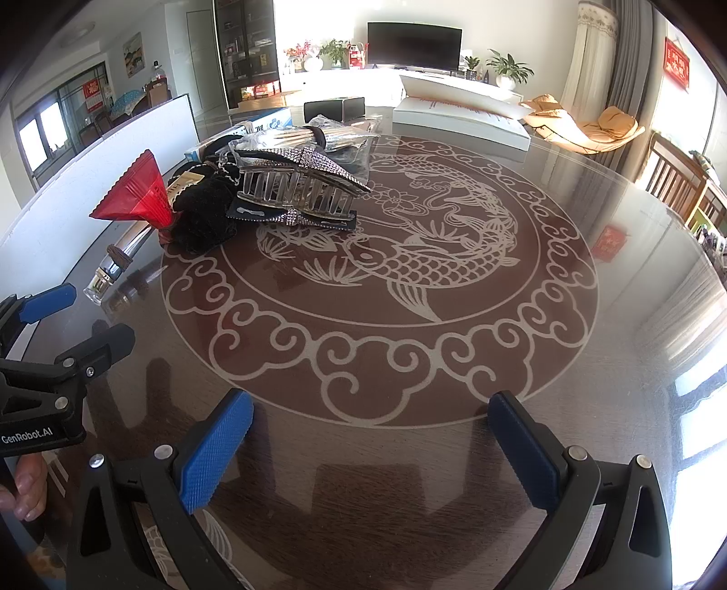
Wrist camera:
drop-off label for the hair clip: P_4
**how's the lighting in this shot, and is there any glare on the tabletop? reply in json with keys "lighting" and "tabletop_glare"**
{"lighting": "bright daylight", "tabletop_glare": true}

**How far is point (325, 266) from me, looking through this camera? A rough figure will do.**
6in

**What distance separates point (257, 260) from the camera? A rough figure will do.**
6in

**What depth does the camera see point (284, 272) at? A rough figure will do.**
6in

**Range to the flat white box at (459, 118)? A rough figure will do.**
12in

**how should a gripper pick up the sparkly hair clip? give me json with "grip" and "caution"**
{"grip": "close gently on the solid frame of the clip", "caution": "don't squeeze hard or scrape the sparkly trim, and watch for nearby items snagging"}

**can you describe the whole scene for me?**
a shiny dark table with a round fish and scroll design fills most of the view, with a pile of hair accessories, a red packet and some clear plastic on the left. black gripper jaws with blue pads reach in from the bottom and left edges. behind the table there's a bright room with a tv, potted plants, curtains and some wooden furniture.

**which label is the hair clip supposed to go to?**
the hair clip should go to P_4.

